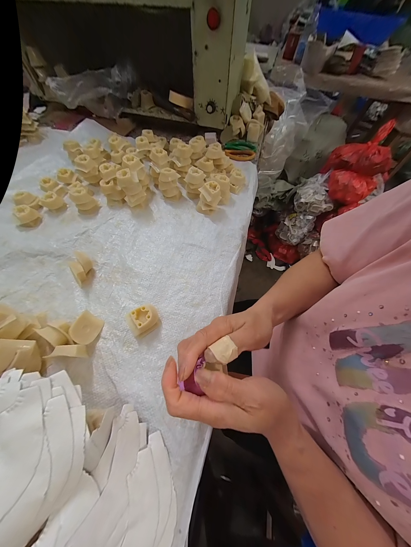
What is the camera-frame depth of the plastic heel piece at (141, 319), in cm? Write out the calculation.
Edge pixels: (129, 327), (158, 312)
Real span parallel to the image plane ≈ 5.2 cm
Span in the image = √((158 − 129)² + (327 − 312)²) = 33 px
Focal length ≈ 180 px
Distance from the camera = focal length × real span ÷ span in the image = 180 × 5.2 ÷ 33 = 28.4 cm
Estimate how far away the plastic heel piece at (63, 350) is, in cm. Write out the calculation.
Edge pixels: (44, 355), (87, 354)
Real span parallel to the image plane ≈ 6.2 cm
Span in the image = √((87 − 44)² + (355 − 354)²) = 43 px
Distance from the camera = focal length × real span ÷ span in the image = 180 × 6.2 ÷ 43 = 26.0 cm
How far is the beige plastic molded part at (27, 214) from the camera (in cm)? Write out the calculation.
Edge pixels: (14, 216), (41, 216)
Real span parallel to the image plane ≈ 6.1 cm
Span in the image = 41 − 14 = 27 px
Distance from the camera = focal length × real span ÷ span in the image = 180 × 6.1 ÷ 27 = 40.7 cm
